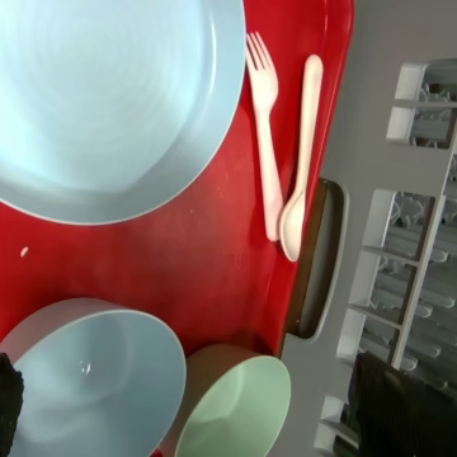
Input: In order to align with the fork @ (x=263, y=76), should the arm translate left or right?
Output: right
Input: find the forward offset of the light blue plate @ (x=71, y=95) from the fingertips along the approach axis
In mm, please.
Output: 153 mm
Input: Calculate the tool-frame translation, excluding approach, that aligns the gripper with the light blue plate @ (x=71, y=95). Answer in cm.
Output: left 5.9 cm, up 4.1 cm
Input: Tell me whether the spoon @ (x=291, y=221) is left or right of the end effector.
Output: right
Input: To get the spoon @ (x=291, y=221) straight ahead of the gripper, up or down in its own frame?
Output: down
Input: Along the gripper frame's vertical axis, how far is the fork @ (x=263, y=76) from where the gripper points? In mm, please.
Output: up 43 mm
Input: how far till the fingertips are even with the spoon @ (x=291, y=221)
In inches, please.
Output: 9.0 in
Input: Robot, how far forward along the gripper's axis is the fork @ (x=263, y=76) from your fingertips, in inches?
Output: 8.9 in
